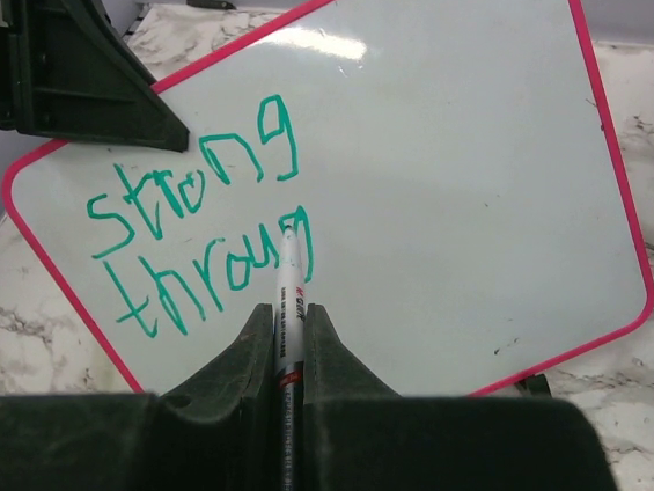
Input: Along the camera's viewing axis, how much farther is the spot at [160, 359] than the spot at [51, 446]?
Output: 26.6 centimeters.
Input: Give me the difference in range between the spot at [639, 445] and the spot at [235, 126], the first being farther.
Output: 4.5 centimeters.
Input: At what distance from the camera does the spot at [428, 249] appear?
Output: 29.3 centimeters.
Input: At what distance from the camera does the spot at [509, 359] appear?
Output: 31.3 centimeters.
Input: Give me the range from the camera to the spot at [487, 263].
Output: 29.9 centimeters.
